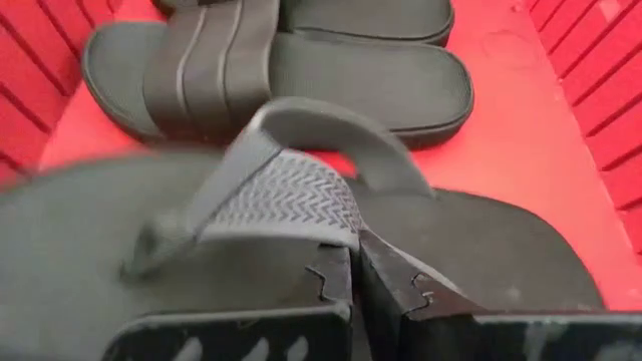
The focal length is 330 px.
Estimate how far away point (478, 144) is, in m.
0.24
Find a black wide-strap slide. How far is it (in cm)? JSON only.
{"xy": [184, 75], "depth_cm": 17.6}
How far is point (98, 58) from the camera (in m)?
0.21
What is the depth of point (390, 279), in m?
0.07
